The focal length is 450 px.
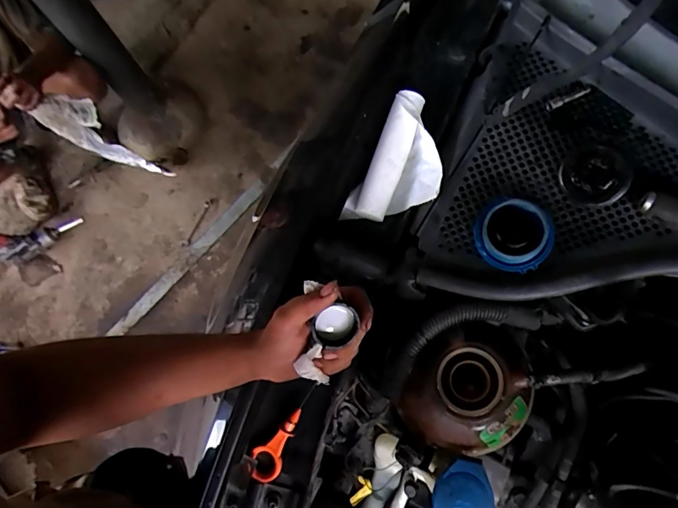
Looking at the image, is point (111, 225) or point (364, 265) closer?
point (364, 265)

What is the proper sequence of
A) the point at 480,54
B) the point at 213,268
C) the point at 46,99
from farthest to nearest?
the point at 213,268 > the point at 46,99 > the point at 480,54

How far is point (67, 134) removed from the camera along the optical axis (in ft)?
4.012

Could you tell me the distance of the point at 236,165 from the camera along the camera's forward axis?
157.7cm

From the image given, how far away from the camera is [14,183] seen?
152.1 cm

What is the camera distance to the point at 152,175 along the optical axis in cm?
160.7

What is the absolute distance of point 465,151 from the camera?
48.2cm

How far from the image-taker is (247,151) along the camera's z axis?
154.6 cm

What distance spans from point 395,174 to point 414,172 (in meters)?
0.027

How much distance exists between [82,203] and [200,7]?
965 millimetres

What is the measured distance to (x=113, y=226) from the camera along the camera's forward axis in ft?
5.177

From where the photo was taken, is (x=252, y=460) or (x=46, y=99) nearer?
(x=252, y=460)

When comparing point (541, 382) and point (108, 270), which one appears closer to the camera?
point (541, 382)

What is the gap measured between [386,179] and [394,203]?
1.32 inches

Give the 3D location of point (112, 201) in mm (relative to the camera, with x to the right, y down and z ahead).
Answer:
(-765, -179, 1587)

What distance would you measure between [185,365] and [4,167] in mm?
1246

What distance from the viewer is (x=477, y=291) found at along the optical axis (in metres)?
0.444

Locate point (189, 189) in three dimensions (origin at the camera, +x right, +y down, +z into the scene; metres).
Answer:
(-0.521, -0.227, 1.624)

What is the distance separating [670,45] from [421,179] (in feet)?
0.955

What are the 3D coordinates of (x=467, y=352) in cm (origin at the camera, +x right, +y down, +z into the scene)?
(14.0, 10.7, 47.2)

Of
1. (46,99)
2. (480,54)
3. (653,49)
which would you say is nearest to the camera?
(653,49)

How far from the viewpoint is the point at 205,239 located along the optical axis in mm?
1510

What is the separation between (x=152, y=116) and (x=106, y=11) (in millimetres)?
582
